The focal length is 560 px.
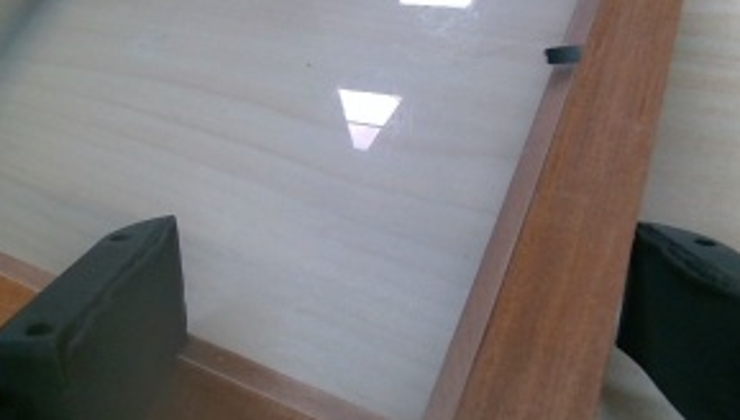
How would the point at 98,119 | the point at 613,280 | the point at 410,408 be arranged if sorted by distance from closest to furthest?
1. the point at 613,280
2. the point at 410,408
3. the point at 98,119

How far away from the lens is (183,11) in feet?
0.689

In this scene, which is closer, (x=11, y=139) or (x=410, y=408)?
(x=410, y=408)

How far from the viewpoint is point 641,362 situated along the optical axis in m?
0.091

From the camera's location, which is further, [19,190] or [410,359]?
[19,190]

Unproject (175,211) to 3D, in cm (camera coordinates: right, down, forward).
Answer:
(-5.9, 0.0, 16.8)

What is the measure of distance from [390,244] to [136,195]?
0.280ft

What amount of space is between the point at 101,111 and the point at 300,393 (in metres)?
0.138

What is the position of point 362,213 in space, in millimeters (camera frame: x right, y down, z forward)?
(-2, 1, 151)

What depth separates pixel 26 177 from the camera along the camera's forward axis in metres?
0.191

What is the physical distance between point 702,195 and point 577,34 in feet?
0.157

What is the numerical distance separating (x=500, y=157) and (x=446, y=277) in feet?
0.119

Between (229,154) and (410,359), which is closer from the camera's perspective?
(410,359)

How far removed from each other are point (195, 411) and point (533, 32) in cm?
13.8

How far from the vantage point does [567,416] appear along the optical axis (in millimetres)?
72

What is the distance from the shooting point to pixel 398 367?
4.77 inches

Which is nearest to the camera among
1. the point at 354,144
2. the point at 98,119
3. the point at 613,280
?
the point at 613,280

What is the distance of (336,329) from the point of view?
0.139 m

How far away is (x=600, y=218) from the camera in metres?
0.088

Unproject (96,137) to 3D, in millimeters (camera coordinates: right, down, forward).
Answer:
(-96, -26, 191)

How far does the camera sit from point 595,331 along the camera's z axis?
0.077 meters

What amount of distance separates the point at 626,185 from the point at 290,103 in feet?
0.368

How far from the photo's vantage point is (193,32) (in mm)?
203
